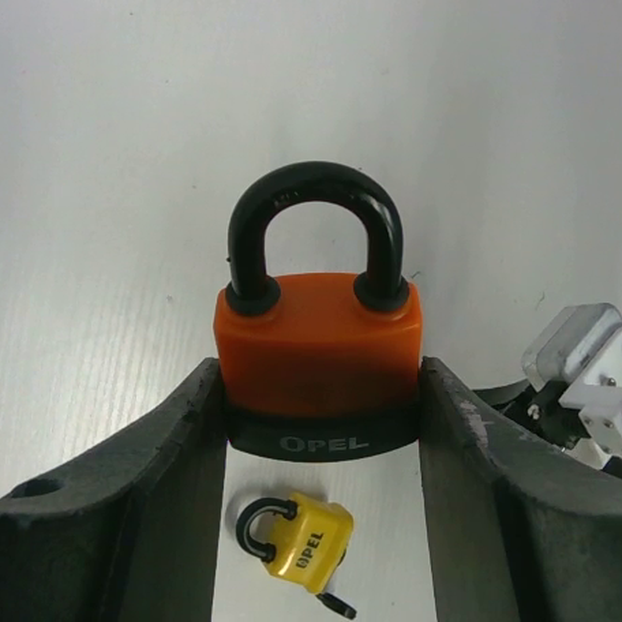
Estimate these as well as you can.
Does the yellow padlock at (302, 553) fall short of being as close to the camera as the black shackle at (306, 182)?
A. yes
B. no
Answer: A
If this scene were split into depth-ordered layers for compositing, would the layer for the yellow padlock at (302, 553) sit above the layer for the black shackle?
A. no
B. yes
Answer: A
